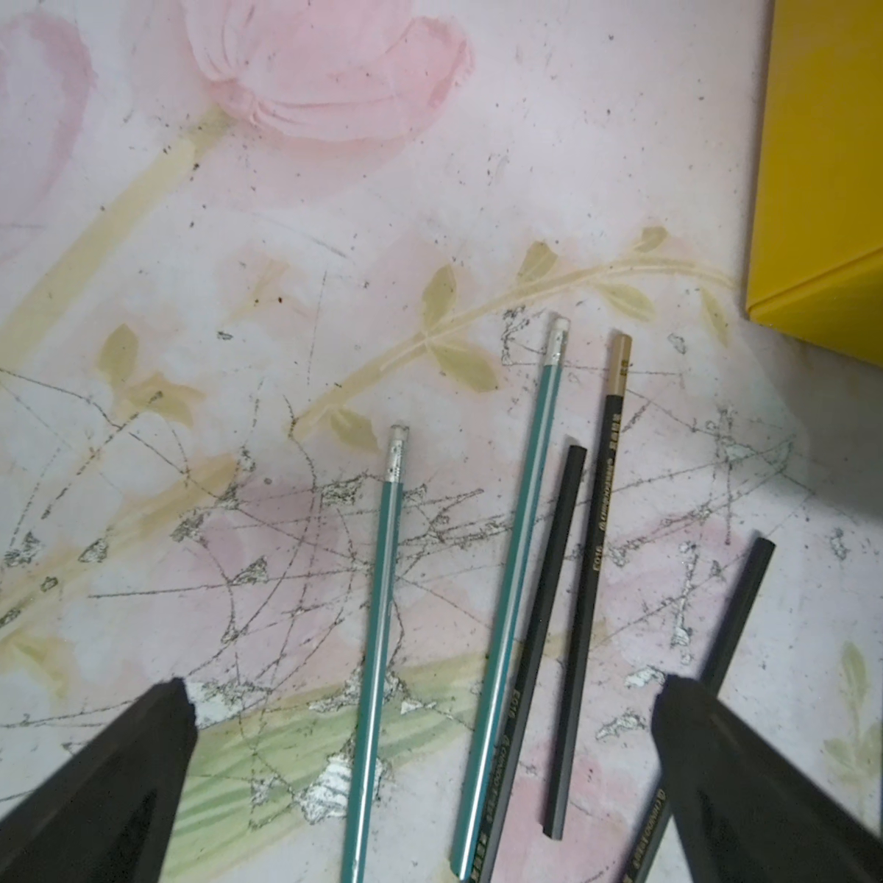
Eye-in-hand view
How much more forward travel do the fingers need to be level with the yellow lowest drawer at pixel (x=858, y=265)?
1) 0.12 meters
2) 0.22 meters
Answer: 1
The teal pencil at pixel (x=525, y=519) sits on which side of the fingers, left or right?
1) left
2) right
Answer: 2
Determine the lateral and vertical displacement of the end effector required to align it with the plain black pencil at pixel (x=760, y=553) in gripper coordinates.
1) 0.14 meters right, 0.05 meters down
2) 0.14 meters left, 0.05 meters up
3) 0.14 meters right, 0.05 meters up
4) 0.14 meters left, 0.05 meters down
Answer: 1
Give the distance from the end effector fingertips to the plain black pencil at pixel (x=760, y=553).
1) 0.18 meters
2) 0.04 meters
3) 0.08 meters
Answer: 1
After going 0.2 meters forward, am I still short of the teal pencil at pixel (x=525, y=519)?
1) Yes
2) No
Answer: 2
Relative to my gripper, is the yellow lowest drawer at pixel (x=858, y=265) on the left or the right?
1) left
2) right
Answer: 2
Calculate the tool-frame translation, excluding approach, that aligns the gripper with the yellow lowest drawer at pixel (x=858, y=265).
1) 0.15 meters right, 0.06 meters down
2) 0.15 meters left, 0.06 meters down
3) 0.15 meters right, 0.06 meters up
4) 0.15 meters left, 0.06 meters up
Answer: 3
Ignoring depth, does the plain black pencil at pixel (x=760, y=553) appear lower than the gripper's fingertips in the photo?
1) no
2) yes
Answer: 1
